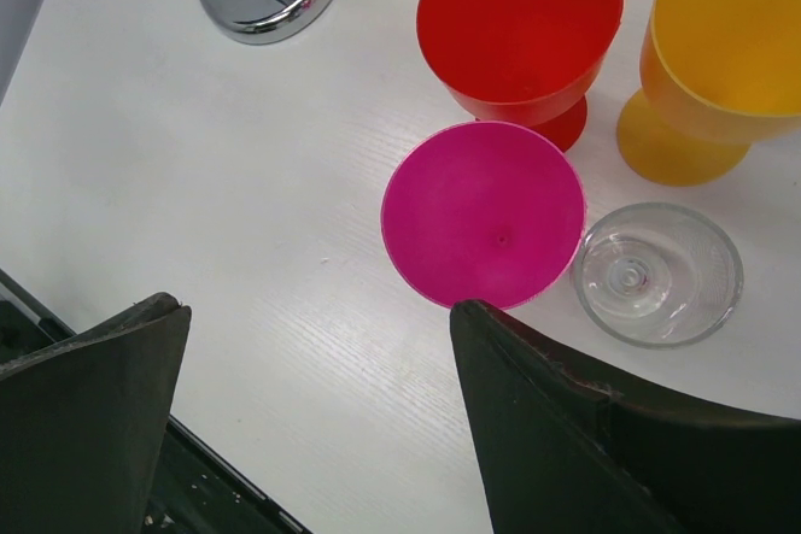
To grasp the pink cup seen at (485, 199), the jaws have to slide right.
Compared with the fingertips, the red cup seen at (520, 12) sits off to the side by 0.10 metres right.
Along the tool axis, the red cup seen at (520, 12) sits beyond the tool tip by 0.18 metres.
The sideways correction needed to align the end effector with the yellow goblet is 0.21 metres right.
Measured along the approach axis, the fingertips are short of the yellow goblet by 0.15 metres.
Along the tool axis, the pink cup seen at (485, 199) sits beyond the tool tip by 0.12 metres.
